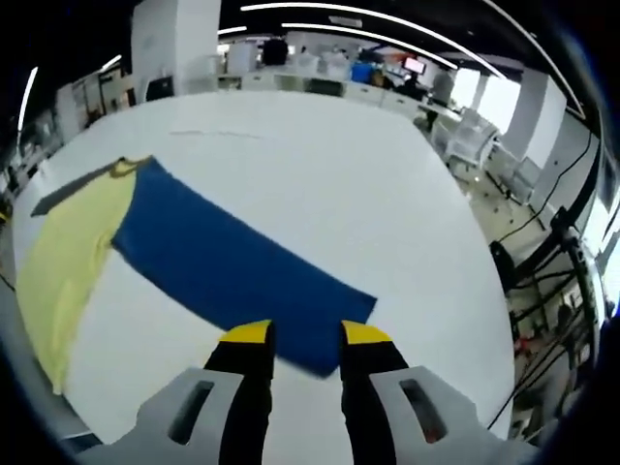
Question: Please report the distance between the lens and point (325, 97). No need to be exact. Answer in a sentence.
Answer: The depth of point (325, 97) is 30 inches.

Question: what depth is point (219, 205) at
No need to be exact. Answer in a sentence.
Answer: Point (219, 205) is at a depth of 9 inches.

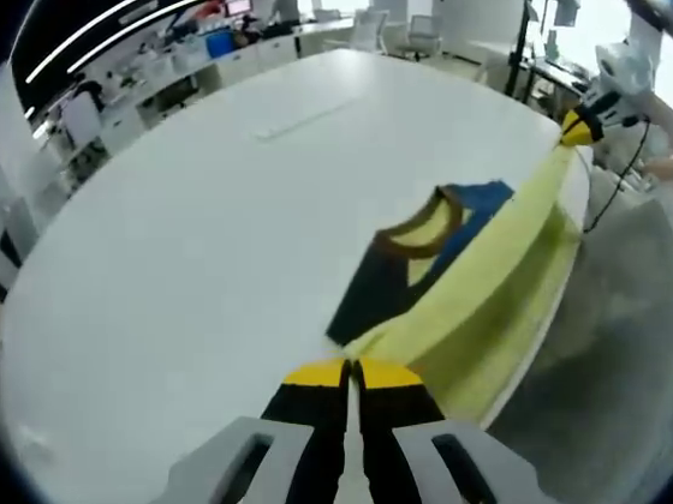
Question: Please report the distance between the lens and point (258, 358). No need to be exact. Answer in a sentence.
Answer: The depth of point (258, 358) is 9 inches.

Question: what depth is point (137, 215) at
No need to be exact. Answer in a sentence.
Answer: Point (137, 215) is at a depth of 16 inches.

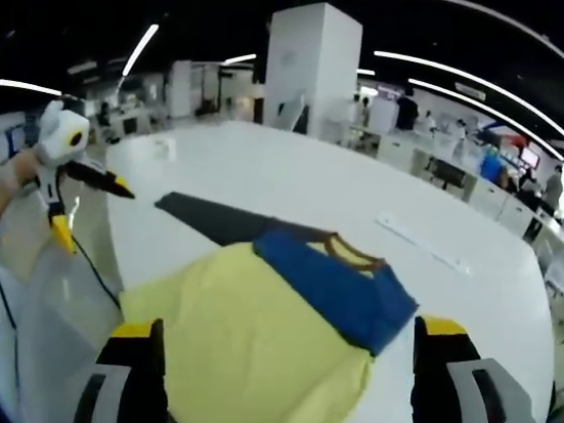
Question: Please report the distance between the lens and point (372, 323). No need to be exact. Answer in a sentence.
Answer: The depth of point (372, 323) is 11 inches.

Question: what depth is point (460, 266) at
No need to be exact. Answer in a sentence.
Answer: Point (460, 266) is at a depth of 16 inches.

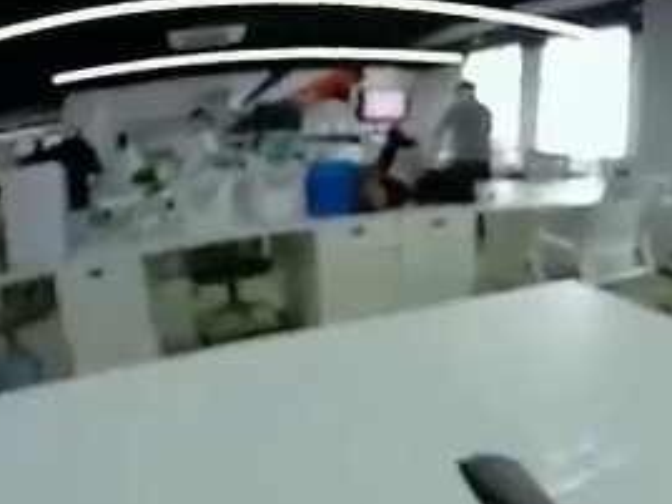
Question: Please report the distance between the lens and point (339, 121). No need to be exact. Answer in a sentence.
Answer: The depth of point (339, 121) is 228 inches.

Question: what depth is point (274, 73) at
No need to be exact. Answer in a sentence.
Answer: Point (274, 73) is at a depth of 242 inches.

